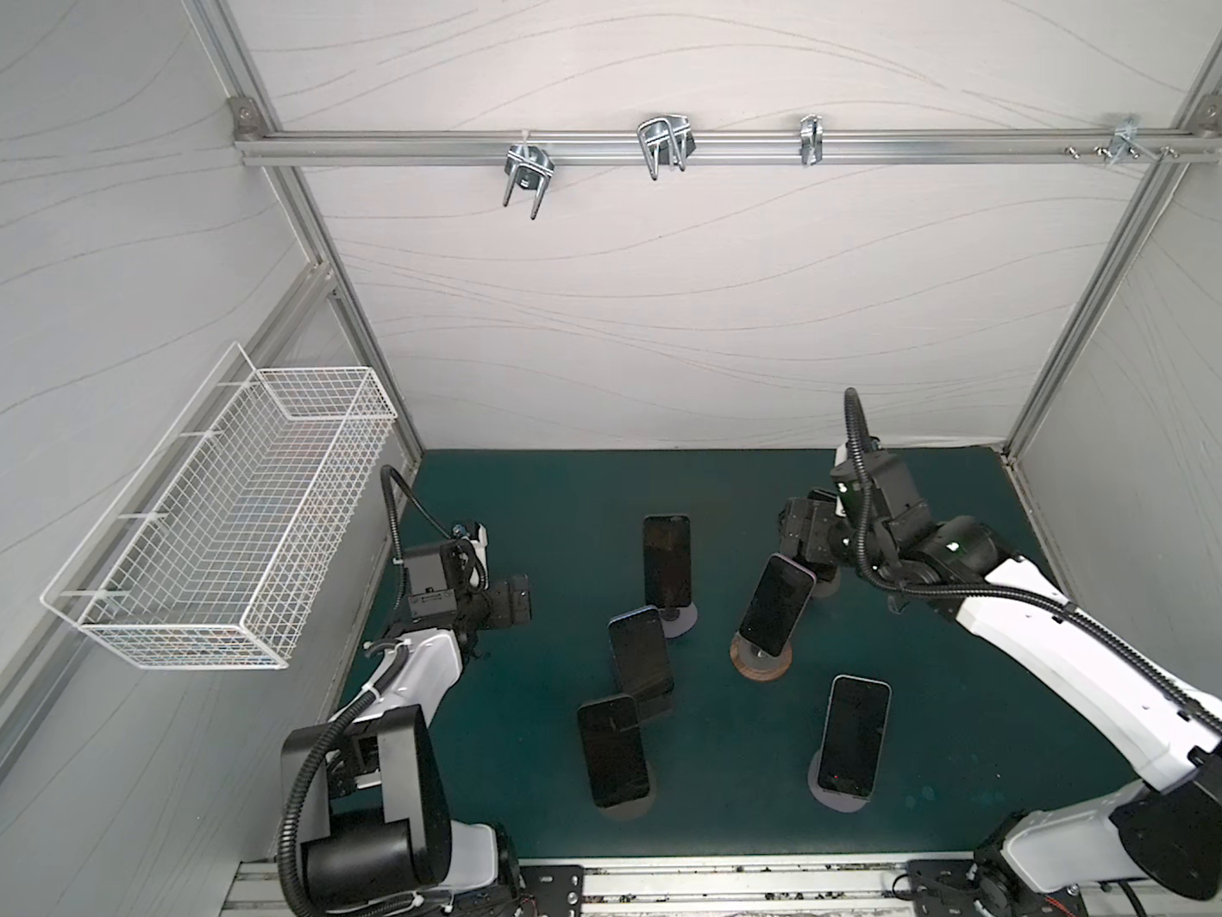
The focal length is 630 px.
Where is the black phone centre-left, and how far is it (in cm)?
(639, 646), 82.2 cm
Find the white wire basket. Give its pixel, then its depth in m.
(228, 539), 0.704 m
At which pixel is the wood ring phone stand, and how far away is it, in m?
(754, 663), 0.950 m
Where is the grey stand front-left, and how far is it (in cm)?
(626, 812), 80.7 cm
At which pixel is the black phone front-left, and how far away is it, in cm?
(610, 731), 75.0 cm
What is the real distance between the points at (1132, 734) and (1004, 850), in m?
0.28
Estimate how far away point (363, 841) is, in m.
0.43
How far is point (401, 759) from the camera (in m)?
0.45
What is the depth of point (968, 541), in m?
0.54
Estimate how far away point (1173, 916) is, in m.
0.75
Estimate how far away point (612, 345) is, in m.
1.10
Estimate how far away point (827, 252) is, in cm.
97.2
